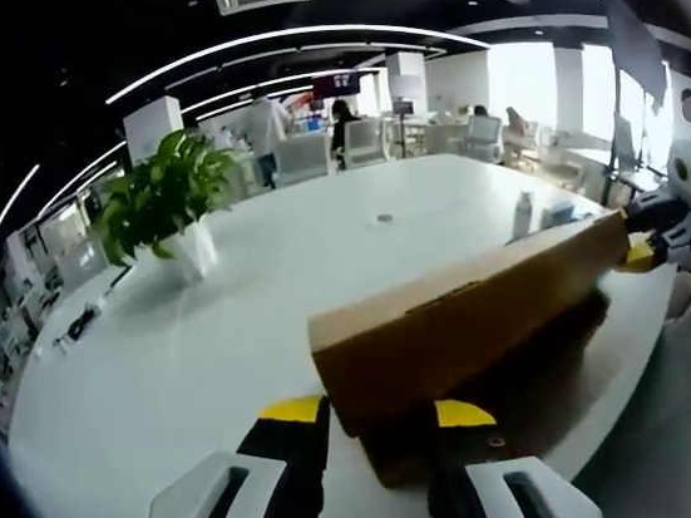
- Would you say the surface at [448, 53] is behind the surface at [526, 315], depth-wise, from the camera's view? Return a boolean.
= true
- The surface at [255, 94] or the surface at [495, 90], farther from camera?
= surface at [495, 90]
- Need to know the nearer one: the surface at [187, 191] or the surface at [329, 158].
= surface at [187, 191]
- how far apart the surface at [255, 94] and the surface at [526, 315]
Measure in feet. Round it.
= 10
- From this vantage point, how far off is the surface at [227, 168] (feet)? Round it.
= 2
